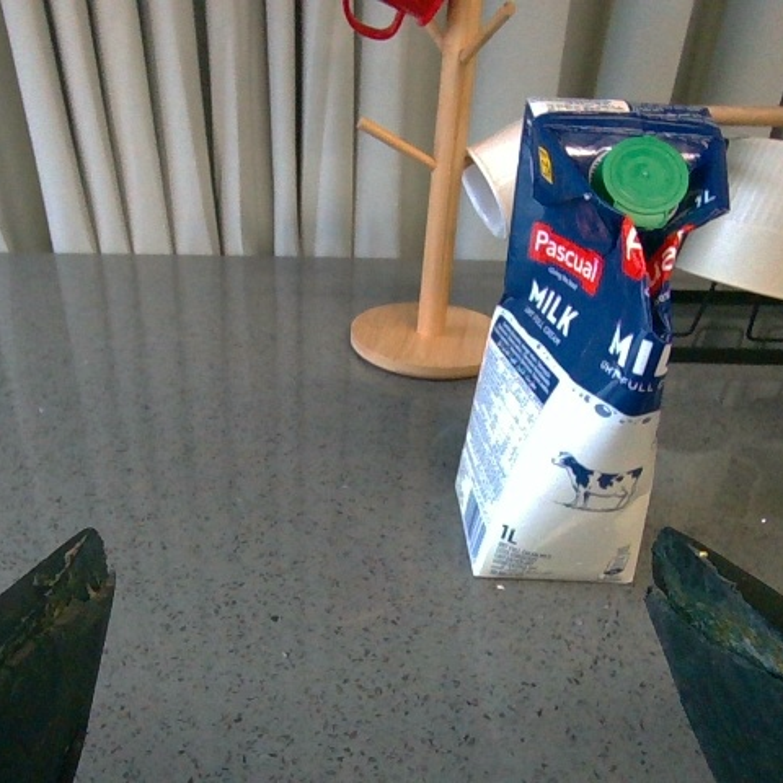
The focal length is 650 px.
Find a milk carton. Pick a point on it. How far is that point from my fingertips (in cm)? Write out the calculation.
Where the fingertips would meet: pixel (367, 538), depth ≈ 10.2 cm
Milk carton: pixel (579, 343), depth ≈ 24.3 cm
Forward = object depth − fingertip depth = 24.3 − 10.2 = 14.1 cm
Right of the fingertips ≈ 9.2 cm
Down from the fingertips ≈ -4.3 cm
Total distance = √(forward² + right² + down²) = √(14.1² + 9.2² + (-4.3)²) = 17.4 cm
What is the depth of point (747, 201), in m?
0.44
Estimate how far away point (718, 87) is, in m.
0.63
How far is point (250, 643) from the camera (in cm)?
27.0
